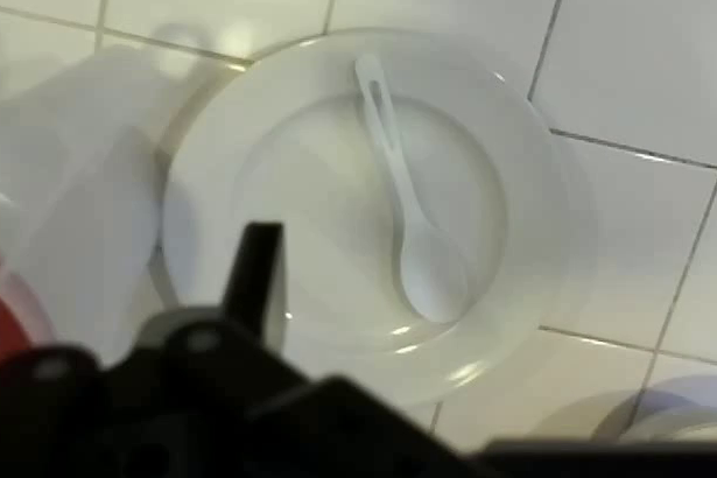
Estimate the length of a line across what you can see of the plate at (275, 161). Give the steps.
Physical size ~ 21.0 cm
Edge pixels: (205, 108), (548, 307)
Apparent size = sqrt((548 - 205)**2 + (307 - 108)**2) = 397 px
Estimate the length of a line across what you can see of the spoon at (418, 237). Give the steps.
Physical size ~ 13.3 cm
Edge pixels: (361, 95), (452, 321)
Apparent size = sqrt((452 - 361)**2 + (321 - 95)**2) = 244 px
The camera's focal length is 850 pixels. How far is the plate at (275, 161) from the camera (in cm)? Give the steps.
Depth = focal length * physical size / apparent size = 850 * 21.0 / 397 = 45.0 cm
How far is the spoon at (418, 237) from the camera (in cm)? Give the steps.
Depth = focal length * physical size / apparent size = 850 * 13.3 / 244 = 46.3 cm
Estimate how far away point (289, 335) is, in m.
0.465
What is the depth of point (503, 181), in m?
0.441
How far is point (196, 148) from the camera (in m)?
0.433
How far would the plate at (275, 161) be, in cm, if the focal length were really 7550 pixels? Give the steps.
Depth = focal length * physical size / apparent size = 7550 * 21.0 / 397 = 399.4 cm
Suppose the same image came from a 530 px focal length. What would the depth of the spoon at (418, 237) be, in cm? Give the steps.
Depth = focal length * physical size / apparent size = 530 * 13.3 / 244 = 28.9 cm
